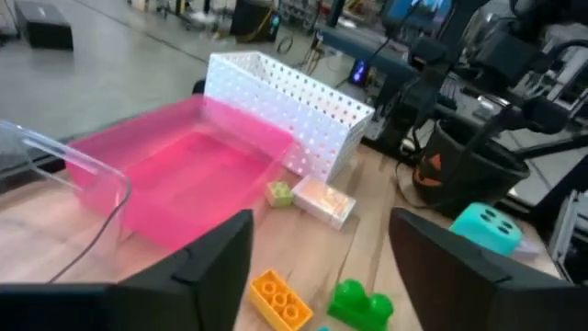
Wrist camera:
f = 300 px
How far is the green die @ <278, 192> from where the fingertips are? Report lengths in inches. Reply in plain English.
Something like 12.8 inches.
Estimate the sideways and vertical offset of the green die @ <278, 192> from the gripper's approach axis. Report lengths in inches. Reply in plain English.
Move the gripper 1.5 inches to the left and 4.9 inches down.
